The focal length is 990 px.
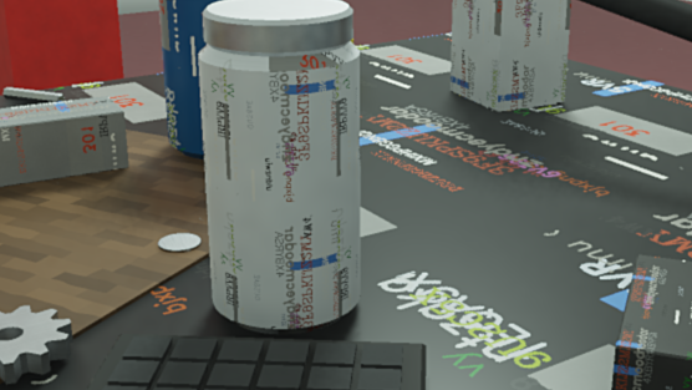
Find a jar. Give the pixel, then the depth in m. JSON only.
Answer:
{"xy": [281, 160], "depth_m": 0.413}

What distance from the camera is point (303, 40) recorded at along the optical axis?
1.314ft

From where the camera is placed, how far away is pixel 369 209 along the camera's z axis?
1.938 ft

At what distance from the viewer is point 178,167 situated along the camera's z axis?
659 millimetres

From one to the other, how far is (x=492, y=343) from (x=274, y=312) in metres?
0.097

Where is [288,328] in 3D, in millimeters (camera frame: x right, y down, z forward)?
(-26, 59, 440)

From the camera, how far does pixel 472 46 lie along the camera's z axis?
806 mm

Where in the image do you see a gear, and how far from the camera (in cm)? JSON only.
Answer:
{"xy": [8, 345], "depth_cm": 41.7}

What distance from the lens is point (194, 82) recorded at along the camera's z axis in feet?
2.130

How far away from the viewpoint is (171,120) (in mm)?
676

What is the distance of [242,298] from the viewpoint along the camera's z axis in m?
0.441

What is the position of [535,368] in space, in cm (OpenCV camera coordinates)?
(8.0, 7.3, 41.8)

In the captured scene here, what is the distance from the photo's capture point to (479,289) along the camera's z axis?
1.604 ft

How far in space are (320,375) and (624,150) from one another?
388 mm
